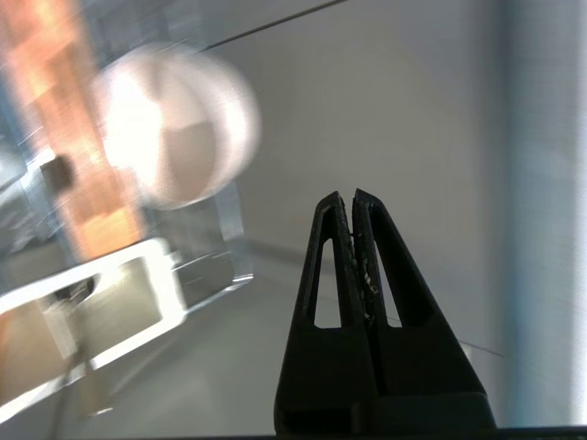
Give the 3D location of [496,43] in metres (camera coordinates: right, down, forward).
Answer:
(0.123, -0.108, 0.234)

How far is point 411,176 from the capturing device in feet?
1.03

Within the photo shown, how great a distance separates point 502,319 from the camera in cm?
29.3

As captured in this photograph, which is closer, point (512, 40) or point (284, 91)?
point (512, 40)

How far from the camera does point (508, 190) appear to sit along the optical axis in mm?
257

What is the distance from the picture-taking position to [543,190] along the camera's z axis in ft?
0.78

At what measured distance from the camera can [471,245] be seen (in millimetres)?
293

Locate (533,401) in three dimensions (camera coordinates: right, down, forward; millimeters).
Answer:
(189, 143, 296)

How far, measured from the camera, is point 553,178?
23.2 centimetres

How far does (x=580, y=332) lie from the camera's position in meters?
0.25

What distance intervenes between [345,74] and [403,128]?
7.1 centimetres

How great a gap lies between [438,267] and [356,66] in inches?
6.97

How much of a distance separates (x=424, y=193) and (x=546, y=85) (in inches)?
4.53

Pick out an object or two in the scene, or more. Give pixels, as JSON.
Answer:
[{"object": "bowl", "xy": [175, 125]}]

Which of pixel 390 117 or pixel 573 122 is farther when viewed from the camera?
pixel 390 117

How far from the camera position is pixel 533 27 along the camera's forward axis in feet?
0.70

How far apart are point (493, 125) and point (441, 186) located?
60 millimetres
